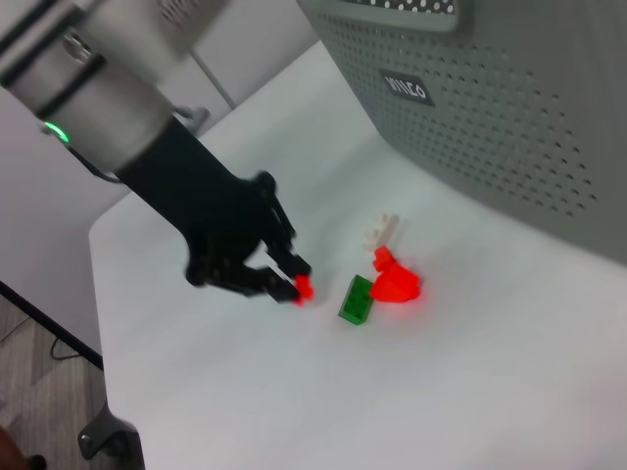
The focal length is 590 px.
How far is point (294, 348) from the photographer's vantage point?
0.422 meters

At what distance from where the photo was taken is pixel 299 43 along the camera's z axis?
822 millimetres

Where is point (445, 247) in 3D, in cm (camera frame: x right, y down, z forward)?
(8.6, 0.6, 40.8)

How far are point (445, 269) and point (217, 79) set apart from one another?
51.2cm

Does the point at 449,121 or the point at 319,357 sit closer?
the point at 449,121

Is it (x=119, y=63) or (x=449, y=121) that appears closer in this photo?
(x=119, y=63)

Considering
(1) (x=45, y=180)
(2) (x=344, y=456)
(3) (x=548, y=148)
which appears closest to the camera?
(3) (x=548, y=148)

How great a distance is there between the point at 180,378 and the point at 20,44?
0.906ft

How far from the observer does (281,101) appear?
0.737 m

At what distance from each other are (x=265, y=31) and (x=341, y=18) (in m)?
0.447

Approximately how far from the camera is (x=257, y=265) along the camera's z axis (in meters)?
0.520

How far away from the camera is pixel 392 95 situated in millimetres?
404

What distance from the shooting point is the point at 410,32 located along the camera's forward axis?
0.310 meters

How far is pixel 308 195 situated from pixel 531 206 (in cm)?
24.7

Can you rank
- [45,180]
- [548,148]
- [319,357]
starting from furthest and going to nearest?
[45,180], [319,357], [548,148]

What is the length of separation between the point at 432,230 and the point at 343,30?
0.494 feet

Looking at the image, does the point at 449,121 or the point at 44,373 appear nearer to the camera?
the point at 449,121

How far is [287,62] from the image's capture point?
0.826 metres

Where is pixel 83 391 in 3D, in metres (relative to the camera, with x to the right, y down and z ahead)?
(-0.777, 0.506, 1.975)

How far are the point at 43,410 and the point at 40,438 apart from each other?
12.6 centimetres

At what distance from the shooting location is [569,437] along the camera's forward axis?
27.9 cm

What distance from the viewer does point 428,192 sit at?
458 millimetres

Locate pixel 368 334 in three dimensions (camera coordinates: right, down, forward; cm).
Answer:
(3.3, 6.4, 39.2)
